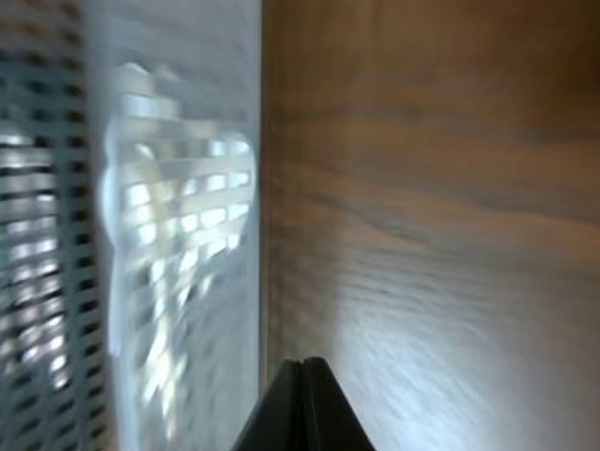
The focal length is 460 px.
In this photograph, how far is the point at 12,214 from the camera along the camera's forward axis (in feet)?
0.717

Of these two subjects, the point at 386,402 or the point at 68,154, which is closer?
the point at 386,402

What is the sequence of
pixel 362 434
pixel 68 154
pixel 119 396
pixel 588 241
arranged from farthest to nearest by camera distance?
pixel 119 396 → pixel 68 154 → pixel 588 241 → pixel 362 434

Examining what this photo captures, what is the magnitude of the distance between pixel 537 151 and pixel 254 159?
0.122 m

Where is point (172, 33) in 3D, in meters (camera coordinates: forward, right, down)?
(0.232, -0.065, -0.098)

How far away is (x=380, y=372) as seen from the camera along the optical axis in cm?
21.2

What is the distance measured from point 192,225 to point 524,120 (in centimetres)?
16.1

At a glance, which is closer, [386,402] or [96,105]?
[386,402]

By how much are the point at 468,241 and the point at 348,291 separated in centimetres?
5.9

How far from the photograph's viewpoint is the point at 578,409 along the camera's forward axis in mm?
176

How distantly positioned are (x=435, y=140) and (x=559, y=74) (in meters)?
0.048

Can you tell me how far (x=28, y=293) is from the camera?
0.755ft

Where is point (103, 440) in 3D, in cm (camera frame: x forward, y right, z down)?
(28.4, -12.3, 13.5)

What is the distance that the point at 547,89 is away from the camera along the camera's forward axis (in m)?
0.166

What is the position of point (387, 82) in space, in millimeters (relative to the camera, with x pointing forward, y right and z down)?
(192, 37, -60)

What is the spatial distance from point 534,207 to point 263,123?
124 millimetres

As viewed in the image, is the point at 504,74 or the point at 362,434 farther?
the point at 504,74

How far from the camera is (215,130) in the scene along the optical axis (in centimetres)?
22.8

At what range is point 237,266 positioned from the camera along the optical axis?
23.3cm

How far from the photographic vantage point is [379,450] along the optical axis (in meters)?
0.218

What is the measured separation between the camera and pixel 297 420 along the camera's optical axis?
68 mm

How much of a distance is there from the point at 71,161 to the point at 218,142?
8.1 centimetres

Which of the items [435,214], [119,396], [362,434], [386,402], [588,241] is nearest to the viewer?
[362,434]
